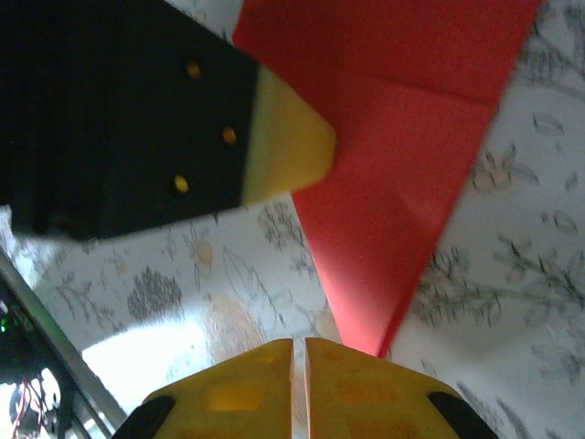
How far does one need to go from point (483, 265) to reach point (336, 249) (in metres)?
0.04

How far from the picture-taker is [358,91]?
111mm

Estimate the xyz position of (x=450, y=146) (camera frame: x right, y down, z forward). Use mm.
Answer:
(42, -20, 96)

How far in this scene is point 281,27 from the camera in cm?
12.6

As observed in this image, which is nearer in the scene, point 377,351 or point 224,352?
point 377,351

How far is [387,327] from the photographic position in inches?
4.47

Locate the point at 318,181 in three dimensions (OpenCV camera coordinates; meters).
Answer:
(0.008, -0.013, 0.122)

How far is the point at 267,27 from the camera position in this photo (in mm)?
129

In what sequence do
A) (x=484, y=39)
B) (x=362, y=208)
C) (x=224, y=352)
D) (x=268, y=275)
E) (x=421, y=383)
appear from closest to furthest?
(x=421, y=383) < (x=484, y=39) < (x=362, y=208) < (x=268, y=275) < (x=224, y=352)

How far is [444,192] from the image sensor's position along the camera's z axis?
0.10 m

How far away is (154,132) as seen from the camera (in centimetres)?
8.3

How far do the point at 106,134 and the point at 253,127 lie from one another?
3.5 cm

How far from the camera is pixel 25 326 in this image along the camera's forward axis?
12.76 inches

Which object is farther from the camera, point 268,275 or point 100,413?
point 100,413

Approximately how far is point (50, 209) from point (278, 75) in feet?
0.28

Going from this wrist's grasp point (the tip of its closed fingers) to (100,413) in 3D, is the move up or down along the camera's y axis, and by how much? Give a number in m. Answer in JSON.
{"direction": "down", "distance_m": 0.109}

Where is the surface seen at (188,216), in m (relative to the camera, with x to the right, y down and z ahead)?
(-0.026, -0.001, 0.088)

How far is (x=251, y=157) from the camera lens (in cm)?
8.9

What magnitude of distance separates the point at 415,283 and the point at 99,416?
0.898 ft

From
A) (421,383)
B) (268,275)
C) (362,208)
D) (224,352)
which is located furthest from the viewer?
(224,352)

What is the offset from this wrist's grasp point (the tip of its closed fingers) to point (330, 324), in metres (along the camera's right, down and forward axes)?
(0.011, 0.002, 0.034)

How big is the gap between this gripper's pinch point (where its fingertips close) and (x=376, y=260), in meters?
0.04

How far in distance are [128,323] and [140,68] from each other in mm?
183

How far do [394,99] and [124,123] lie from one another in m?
0.07

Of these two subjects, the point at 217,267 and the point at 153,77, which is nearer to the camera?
the point at 153,77

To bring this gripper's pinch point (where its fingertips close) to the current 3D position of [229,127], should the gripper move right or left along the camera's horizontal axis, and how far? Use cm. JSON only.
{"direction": "left", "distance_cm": 1.7}

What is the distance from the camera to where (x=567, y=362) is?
8.7 centimetres
